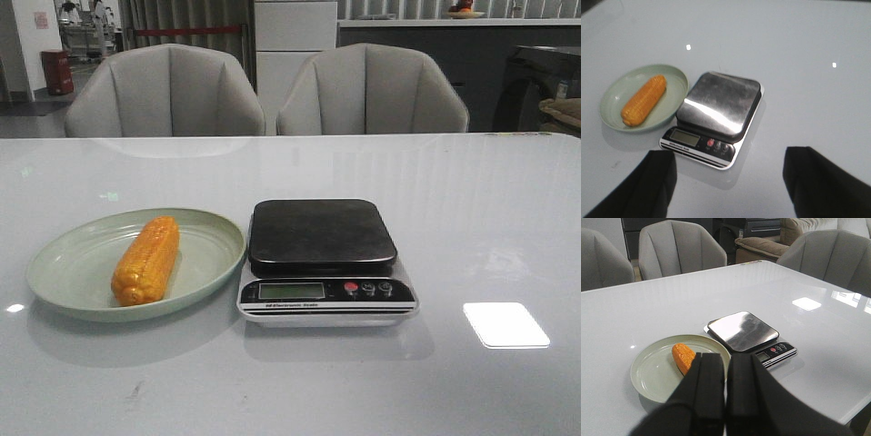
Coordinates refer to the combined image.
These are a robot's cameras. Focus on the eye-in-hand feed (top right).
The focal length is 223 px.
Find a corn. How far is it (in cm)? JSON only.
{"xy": [644, 100], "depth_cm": 45.8}
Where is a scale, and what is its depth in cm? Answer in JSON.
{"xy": [719, 103], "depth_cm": 42.7}
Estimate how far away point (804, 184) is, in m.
0.09
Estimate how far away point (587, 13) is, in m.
0.91
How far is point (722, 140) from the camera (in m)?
0.39
